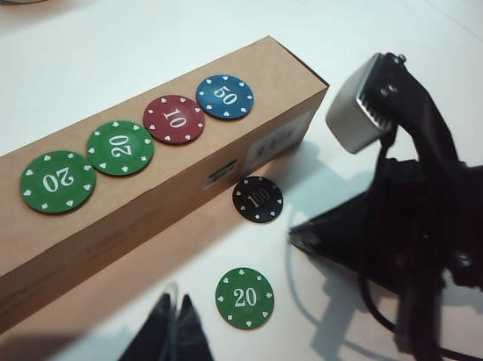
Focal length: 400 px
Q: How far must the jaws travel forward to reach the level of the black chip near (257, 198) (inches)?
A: Roughly 7.3in.
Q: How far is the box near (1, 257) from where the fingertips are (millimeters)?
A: 136mm in a straight line.
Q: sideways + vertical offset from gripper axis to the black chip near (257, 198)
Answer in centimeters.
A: Move the gripper 4.1cm to the right and 9.9cm down.
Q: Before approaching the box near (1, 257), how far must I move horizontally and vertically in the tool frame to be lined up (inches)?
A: To center the box near (1, 257) on the tool axis, the gripper moves 3.7in to the left and 2.3in down.
